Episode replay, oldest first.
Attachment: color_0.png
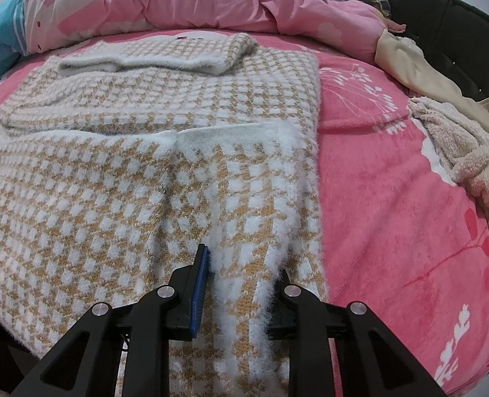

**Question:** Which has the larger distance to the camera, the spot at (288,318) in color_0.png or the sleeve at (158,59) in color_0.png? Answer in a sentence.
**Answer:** Of the two, the spot at (288,318) in color_0.png and the sleeve at (158,59) in color_0.png, the farther is the sleeve at (158,59) in color_0.png.

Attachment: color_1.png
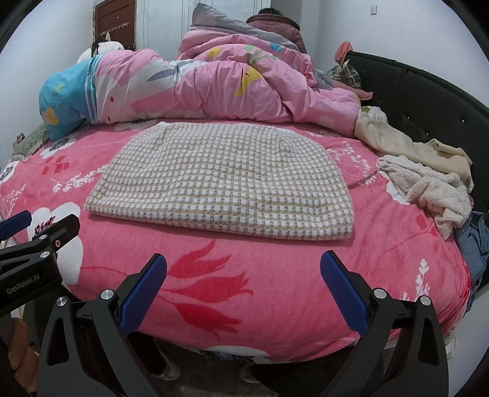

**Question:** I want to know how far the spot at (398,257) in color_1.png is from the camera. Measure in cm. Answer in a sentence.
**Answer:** The camera is separated from the spot at (398,257) in color_1.png by 23.9cm.

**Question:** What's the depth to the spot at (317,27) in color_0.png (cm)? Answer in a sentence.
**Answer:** The camera sees the spot at (317,27) in color_0.png at a depth of 32.8cm.

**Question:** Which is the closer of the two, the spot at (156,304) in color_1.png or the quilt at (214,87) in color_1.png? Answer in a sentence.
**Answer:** Comparing the spot at (156,304) in color_1.png and the quilt at (214,87) in color_1.png, the smaller distance from the camera belongs to the spot at (156,304) in color_1.png.

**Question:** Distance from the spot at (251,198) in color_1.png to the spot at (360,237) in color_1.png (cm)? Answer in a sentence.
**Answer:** The distance from the spot at (360,237) in color_1.png to the spot at (251,198) in color_1.png is 20.0cm.

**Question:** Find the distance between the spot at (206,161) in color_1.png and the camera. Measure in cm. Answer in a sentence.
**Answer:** The spot at (206,161) in color_1.png is at a depth of 33.8cm.

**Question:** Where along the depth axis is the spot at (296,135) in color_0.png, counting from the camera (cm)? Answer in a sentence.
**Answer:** From where the picture was taken, the spot at (296,135) in color_0.png is about 13.7cm away.

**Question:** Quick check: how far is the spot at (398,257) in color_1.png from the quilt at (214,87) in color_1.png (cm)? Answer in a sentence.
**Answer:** Taking depth into account, the spot at (398,257) in color_1.png and the quilt at (214,87) in color_1.png are 70.1cm apart.

